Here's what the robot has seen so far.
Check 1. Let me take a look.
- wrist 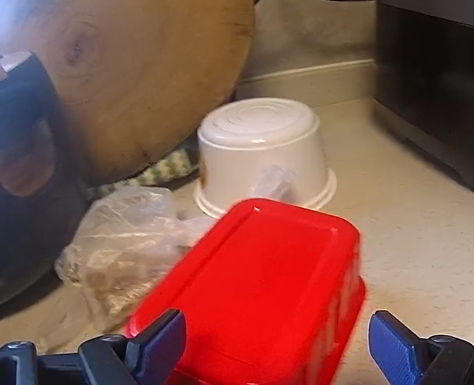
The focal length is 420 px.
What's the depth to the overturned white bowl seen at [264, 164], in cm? Approximately 35.5 centimeters.
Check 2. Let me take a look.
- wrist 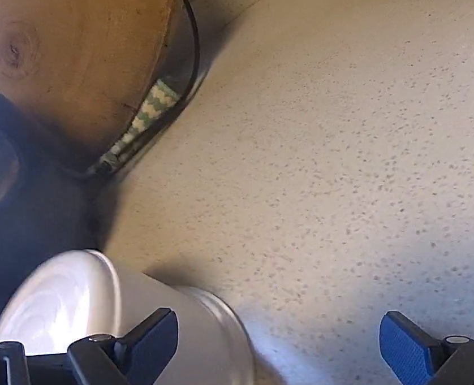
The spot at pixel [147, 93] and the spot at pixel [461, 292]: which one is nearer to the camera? The spot at pixel [461, 292] is in front.
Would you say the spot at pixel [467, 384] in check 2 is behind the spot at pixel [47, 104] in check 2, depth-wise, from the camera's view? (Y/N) N.
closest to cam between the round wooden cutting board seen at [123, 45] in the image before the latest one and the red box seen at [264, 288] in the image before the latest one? The nearer one is the red box.
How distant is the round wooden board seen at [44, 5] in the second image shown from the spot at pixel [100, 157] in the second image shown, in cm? ~17.2 centimeters
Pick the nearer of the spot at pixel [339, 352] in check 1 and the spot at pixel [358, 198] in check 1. Pretty sure it's the spot at pixel [339, 352] in check 1.
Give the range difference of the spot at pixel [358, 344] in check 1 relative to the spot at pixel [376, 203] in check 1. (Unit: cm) Looks like -13.1 centimeters.
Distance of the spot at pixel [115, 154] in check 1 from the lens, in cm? The depth is 44.1 centimeters.
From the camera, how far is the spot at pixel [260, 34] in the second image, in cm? Roughly 43.7 centimeters.
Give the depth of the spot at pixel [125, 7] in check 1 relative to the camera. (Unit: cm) The depth is 40.5 centimeters.
